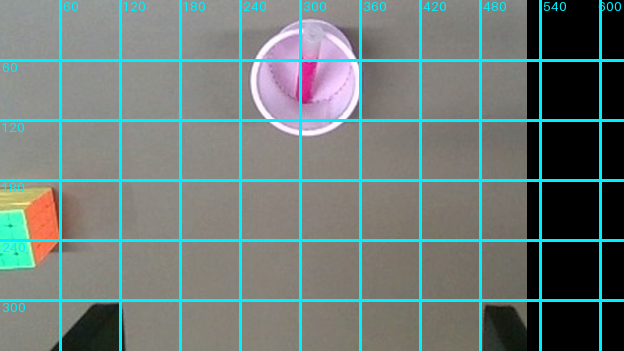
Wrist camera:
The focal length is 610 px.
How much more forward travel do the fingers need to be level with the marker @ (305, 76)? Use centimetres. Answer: ~38.5 cm.
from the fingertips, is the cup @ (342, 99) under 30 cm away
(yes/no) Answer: No.
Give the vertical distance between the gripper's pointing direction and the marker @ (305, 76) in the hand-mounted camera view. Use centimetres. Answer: Up 6.1 cm.
